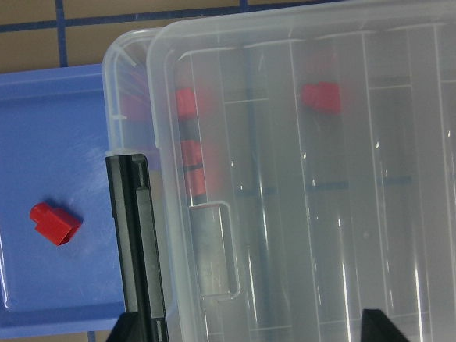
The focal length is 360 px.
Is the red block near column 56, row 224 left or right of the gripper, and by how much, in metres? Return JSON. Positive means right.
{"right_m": -0.219}
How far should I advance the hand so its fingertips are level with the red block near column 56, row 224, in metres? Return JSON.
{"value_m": 0.288}
